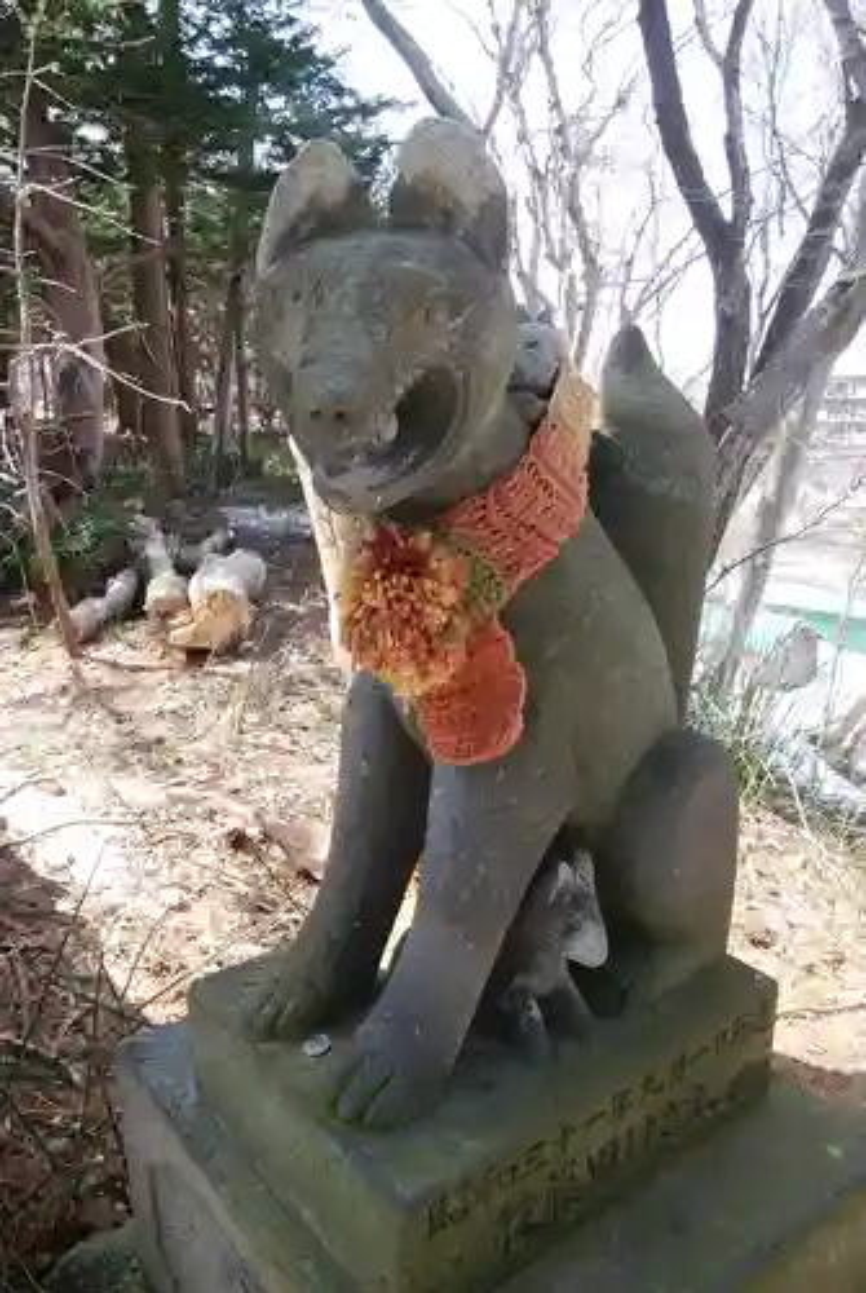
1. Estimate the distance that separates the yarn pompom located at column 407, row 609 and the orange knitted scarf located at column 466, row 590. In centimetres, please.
4.3 cm
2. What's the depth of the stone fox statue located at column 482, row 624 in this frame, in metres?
1.255 m
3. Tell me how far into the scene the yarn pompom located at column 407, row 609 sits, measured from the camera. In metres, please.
1.240 m
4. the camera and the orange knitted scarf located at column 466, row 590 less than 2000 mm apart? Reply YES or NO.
YES
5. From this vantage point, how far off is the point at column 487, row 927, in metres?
1.322 m
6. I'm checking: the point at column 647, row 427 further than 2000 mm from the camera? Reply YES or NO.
NO
